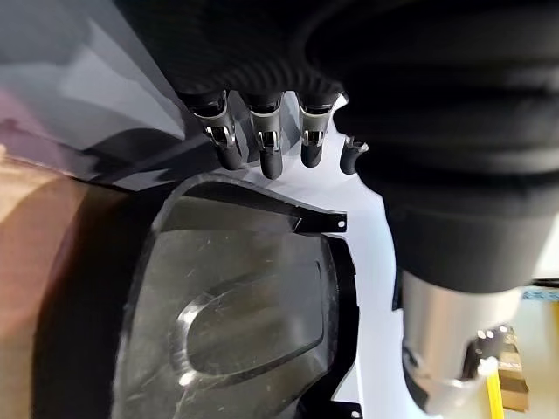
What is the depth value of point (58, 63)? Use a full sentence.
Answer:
The z-distance from the camera to point (58, 63) is 91 millimeters.
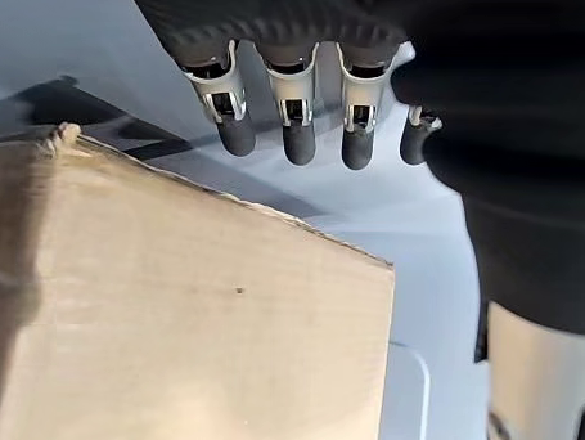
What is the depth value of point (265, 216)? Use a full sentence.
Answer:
The z-distance from the camera to point (265, 216) is 172 millimeters.
